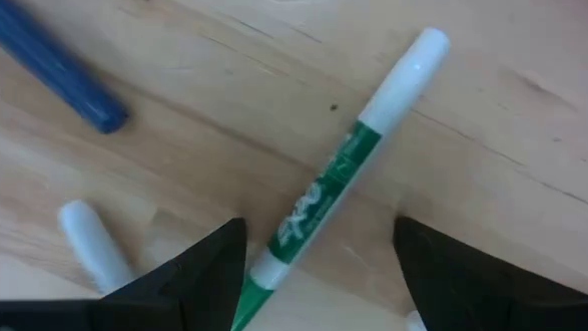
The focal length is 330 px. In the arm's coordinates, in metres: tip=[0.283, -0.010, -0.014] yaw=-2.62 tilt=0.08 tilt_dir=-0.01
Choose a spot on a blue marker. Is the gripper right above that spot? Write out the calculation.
Blue marker: at (49, 62)
Spot straight below the gripper: (321, 227)
Error right in the image ≈ -0.078 m
Error up in the image ≈ 0.053 m
Image right, in the arm's axes = (cos(yaw), sin(yaw)) = (cos(-2.62), sin(-2.62)) = (-0.867, -0.498)
Image up, in the arm's axes = (-sin(yaw), cos(yaw)) = (0.498, -0.867)
Move = error right × image right + error up × image up = -0.078 × (-0.867, -0.498) + 0.053 × (0.498, -0.867) = (0.094, -0.007) m
Target = tip + move = (0.283, -0.010) + (0.094, -0.007) = (0.377, -0.017) m
Distance to move = √(0.094² + (-0.007)²) = 0.094 m
Lined up (within 0.02 m)? 0.094 ≥ 0.02, so no
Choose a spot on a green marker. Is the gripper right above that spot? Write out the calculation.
Green marker: at (335, 201)
Spot straight below the gripper: (321, 227)
Error right in the image ≈ 0.004 m
Error up in the image ≈ 0.013 m
Image right, in the arm's axes = (cos(yaw), sin(yaw)) = (cos(-2.62), sin(-2.62)) = (-0.867, -0.498)
Image up, in the arm's axes = (-sin(yaw), cos(yaw)) = (0.498, -0.867)
Move = error right × image right + error up × image up = 0.004 × (-0.867, -0.498) + 0.013 × (0.498, -0.867) = (0.003, -0.013) m
Target = tip + move = (0.283, -0.010) + (0.003, -0.013) = (0.286, -0.023) m
Distance to move = √(0.003² + (-0.013)²) = 0.013 m
Lined up (within 0.02 m)? 0.013 < 0.02, so yes
